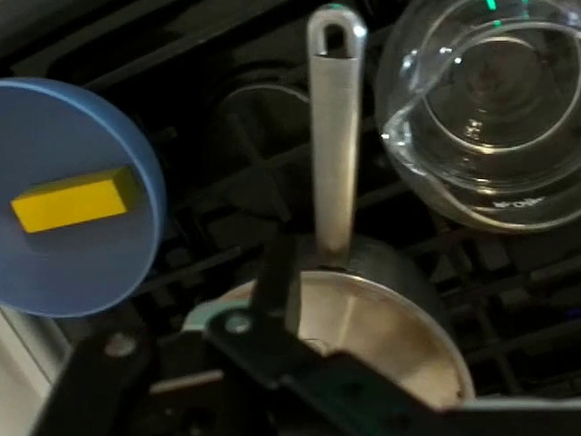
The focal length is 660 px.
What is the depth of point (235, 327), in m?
0.114
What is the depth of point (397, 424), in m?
0.085
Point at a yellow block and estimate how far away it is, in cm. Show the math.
Position in the image: (93, 196)
Opposite edges: (71, 177), (81, 222)
Size in the image = sqrt((81 - 71)^2 + (222 - 177)^2) = 46 px
Real size ≈ 3.2 cm
Distance = focal length * real size / size in the image = 660 * 3.2 / 46 = 45.9 cm
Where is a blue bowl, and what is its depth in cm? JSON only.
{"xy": [13, 133], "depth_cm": 46.2}
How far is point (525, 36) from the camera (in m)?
0.431
